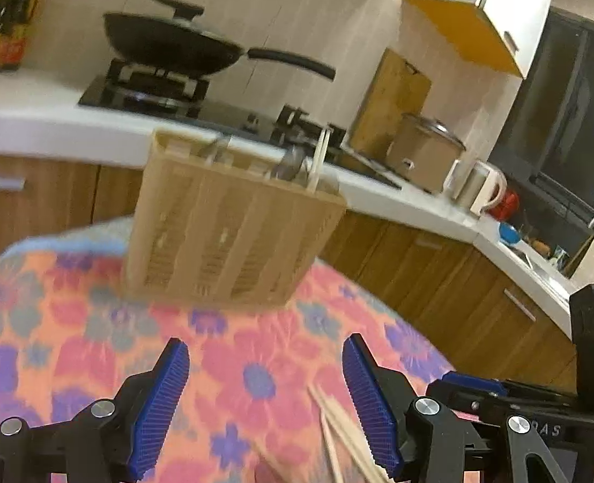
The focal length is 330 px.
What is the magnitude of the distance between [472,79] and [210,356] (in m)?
1.693

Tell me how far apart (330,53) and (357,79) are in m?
0.166

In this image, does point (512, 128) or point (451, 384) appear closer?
point (451, 384)

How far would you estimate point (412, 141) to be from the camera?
3.601 feet

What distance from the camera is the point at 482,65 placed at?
4.177 ft

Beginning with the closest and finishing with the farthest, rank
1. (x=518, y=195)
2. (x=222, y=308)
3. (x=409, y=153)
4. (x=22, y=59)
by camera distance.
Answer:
(x=222, y=308)
(x=22, y=59)
(x=409, y=153)
(x=518, y=195)

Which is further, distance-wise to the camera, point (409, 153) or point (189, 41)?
point (409, 153)

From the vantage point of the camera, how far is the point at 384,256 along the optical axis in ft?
2.682

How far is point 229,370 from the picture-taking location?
266 millimetres

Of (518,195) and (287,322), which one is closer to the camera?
(287,322)

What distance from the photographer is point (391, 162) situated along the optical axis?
116.3 cm

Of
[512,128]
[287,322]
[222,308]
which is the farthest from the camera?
[512,128]

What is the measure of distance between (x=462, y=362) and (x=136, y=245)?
3.588ft

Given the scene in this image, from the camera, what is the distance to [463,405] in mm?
185

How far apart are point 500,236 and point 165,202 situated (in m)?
1.412

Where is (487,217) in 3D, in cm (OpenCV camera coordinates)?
(91.8, -12.6, 139.9)

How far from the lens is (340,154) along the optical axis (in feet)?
2.860

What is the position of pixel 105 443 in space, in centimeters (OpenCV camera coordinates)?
(-4.4, 4.7, 5.6)

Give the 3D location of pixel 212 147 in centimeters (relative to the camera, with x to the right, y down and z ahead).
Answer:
(-7.7, -8.8, 28.8)

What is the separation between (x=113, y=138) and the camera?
13.88 inches

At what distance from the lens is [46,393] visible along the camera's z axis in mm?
161

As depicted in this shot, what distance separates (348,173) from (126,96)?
18.20 inches

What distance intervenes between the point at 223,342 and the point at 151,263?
0.323 ft
